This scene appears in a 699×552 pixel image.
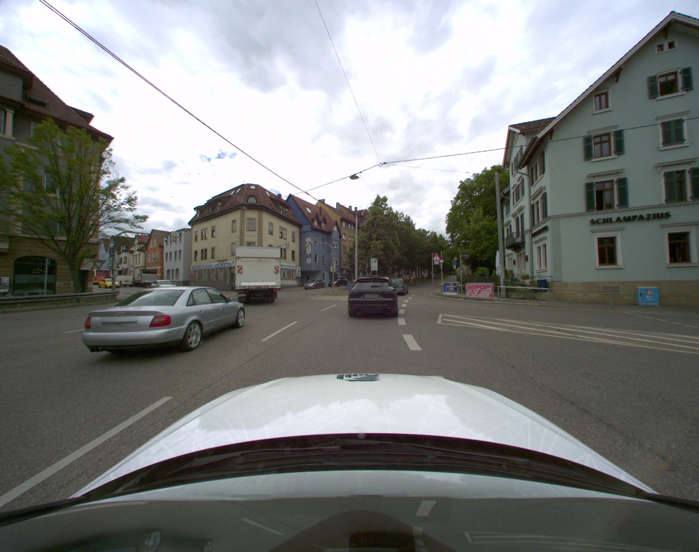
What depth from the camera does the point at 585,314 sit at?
11593 millimetres

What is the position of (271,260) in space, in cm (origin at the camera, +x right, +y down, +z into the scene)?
(-496, -81, 1563)

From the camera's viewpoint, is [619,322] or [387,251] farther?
[387,251]

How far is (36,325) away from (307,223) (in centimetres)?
3915

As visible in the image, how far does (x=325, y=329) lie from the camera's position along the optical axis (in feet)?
25.9

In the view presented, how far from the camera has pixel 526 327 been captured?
8.07 m

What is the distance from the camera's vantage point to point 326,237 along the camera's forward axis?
166ft

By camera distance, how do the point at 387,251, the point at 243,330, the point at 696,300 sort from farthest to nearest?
the point at 387,251
the point at 696,300
the point at 243,330

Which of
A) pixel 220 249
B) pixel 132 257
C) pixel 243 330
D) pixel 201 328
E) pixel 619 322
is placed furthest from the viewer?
pixel 132 257

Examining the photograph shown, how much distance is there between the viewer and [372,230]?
35423 mm

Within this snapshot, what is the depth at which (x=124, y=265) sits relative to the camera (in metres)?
66.5

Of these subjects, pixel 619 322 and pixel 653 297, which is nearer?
pixel 619 322

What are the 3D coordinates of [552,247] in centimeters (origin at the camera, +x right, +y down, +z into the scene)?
(1336, -176, 1761)

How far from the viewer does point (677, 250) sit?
15.3m

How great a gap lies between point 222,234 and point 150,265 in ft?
98.4

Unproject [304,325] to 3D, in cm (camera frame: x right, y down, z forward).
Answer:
(-163, 165, 853)

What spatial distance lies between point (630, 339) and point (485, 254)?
30508 millimetres

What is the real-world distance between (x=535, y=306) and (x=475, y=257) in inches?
894

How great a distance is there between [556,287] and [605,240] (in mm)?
6997

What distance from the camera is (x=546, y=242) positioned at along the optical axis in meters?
18.9

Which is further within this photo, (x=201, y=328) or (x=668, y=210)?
(x=668, y=210)

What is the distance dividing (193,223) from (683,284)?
5358 cm

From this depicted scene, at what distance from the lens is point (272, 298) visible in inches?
631
